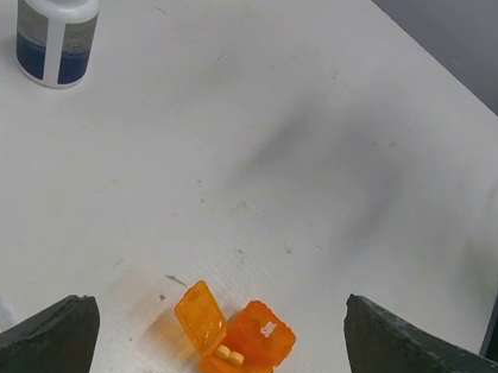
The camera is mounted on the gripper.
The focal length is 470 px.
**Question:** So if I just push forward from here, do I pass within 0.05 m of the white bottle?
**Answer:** Nope

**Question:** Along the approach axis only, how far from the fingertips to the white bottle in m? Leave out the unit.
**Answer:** 0.216

